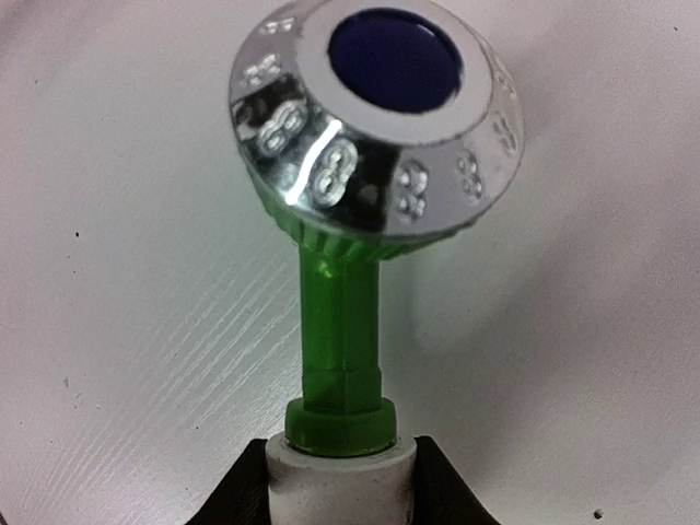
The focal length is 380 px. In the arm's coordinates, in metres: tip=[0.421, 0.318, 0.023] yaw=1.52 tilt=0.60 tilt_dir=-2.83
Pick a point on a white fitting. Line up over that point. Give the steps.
White fitting: at (339, 481)
Where the gripper would land: (350, 451)
Gap right in the image: about 0.003 m
Gap up in the image: about 0.003 m
Image right, in the arm's axes = (cos(yaw), sin(yaw)) = (cos(1.52), sin(1.52)) = (0.051, 0.999)
Image up, in the arm's axes = (-sin(yaw), cos(yaw)) = (-0.999, 0.051)
Move = gap right * image right + gap up * image up = 0.003 * (0.051, 0.999) + 0.003 * (-0.999, 0.051) = (-0.003, 0.003) m
Goal = tip + move = (0.421, 0.318) + (-0.003, 0.003) = (0.418, 0.321) m
Distance to move = sqrt((-0.003)^2 + 0.003^2) = 0.004 m
Lined up before the move (within 0.02 m)? 0.004 < 0.02, so yes
